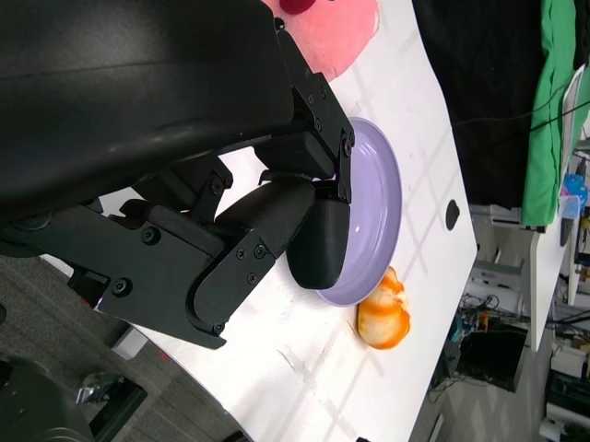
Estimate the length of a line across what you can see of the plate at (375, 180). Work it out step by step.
Real size ~ 20.2 cm
Edges: (349, 305), (382, 133)
Size in pixels = sqrt((382 - 349)**2 + (305 - 133)**2) = 175 px
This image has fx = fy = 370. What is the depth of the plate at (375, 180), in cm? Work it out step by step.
Distance = focal length * real size / size in pixels = 370 * 20.2 / 175 = 42.7 cm
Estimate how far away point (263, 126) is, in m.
0.089
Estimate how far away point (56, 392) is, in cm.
48.7
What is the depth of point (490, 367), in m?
2.829
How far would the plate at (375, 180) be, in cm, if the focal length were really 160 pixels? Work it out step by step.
Distance = focal length * real size / size in pixels = 160 * 20.2 / 175 = 18.5 cm
